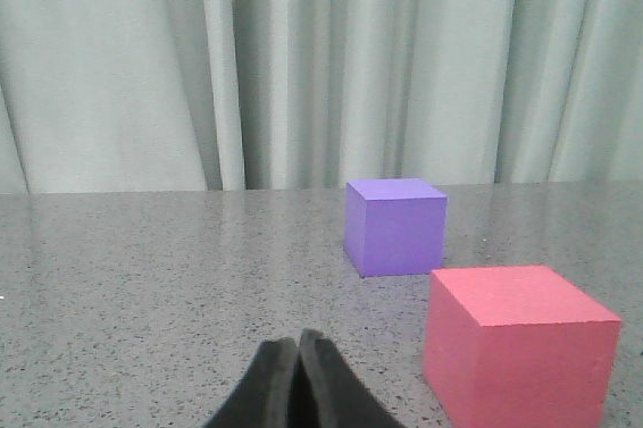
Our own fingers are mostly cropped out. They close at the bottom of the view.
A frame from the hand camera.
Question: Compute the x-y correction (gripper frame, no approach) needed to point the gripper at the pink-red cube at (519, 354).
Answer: 9.5cm to the right, then 5.0cm down.

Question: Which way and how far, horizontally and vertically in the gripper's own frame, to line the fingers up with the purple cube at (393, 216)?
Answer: 7.5cm to the right, then 4.7cm down.

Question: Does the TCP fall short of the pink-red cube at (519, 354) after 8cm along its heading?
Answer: Yes.

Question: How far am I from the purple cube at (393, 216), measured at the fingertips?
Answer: 30.1cm.

